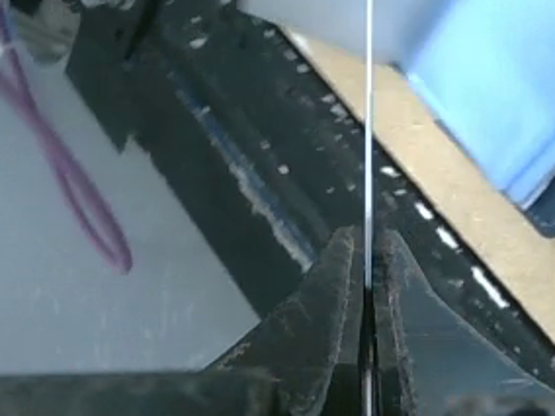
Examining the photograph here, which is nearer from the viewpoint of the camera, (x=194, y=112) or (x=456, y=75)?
(x=456, y=75)

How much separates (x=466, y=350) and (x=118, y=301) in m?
0.38

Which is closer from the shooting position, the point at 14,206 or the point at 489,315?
the point at 489,315

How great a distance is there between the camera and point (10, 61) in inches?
19.01

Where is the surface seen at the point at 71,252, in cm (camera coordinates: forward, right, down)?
(48.2, -12.2, 2.6)

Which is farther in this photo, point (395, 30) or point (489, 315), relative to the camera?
point (489, 315)

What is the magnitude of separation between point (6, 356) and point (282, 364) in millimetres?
548

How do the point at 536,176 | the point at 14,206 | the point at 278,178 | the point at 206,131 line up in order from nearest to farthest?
1. the point at 536,176
2. the point at 278,178
3. the point at 206,131
4. the point at 14,206

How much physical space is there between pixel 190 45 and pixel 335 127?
9.5 centimetres

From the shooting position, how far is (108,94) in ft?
1.36

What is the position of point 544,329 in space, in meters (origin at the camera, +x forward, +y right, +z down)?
(0.256, 0.091, 0.041)

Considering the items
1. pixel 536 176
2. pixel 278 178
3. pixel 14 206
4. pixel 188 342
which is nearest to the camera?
pixel 536 176

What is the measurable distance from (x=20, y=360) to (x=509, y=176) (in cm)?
43.5

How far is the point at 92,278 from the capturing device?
1.542ft

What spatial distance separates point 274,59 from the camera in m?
0.32

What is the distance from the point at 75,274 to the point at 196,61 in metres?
0.18

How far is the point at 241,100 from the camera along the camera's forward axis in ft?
1.12

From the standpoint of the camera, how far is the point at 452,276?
0.28m

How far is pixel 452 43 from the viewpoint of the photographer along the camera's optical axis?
0.805 feet

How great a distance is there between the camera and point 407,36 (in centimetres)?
25.2

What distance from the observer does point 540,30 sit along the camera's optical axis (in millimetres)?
219

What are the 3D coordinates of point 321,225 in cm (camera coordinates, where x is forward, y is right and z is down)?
(32.2, 1.9, 0.7)

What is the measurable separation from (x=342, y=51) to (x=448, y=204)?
73 millimetres
